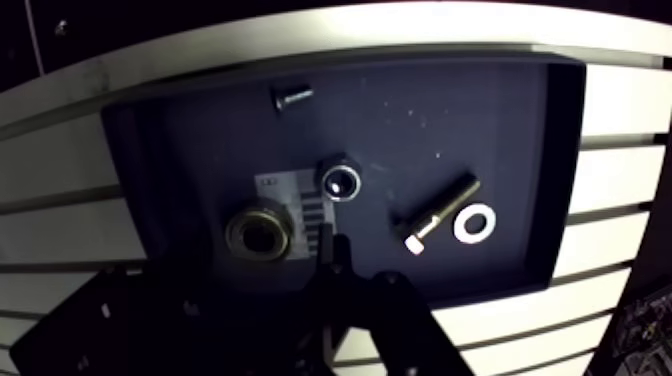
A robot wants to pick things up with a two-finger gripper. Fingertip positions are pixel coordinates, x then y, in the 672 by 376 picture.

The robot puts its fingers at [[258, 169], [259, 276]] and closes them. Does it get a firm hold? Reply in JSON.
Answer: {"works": true}

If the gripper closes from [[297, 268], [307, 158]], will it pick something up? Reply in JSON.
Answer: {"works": false, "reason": "slips"}

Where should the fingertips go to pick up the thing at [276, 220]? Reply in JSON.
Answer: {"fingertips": [[209, 212], [318, 243]]}

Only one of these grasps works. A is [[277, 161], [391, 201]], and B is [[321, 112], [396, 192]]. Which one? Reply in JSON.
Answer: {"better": "A", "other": "slips"}

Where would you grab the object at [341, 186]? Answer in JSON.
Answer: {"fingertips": [[297, 178], [384, 170]]}

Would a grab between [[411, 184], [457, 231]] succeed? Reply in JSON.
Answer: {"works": true}

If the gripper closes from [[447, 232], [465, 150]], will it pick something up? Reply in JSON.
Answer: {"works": false, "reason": "slips"}

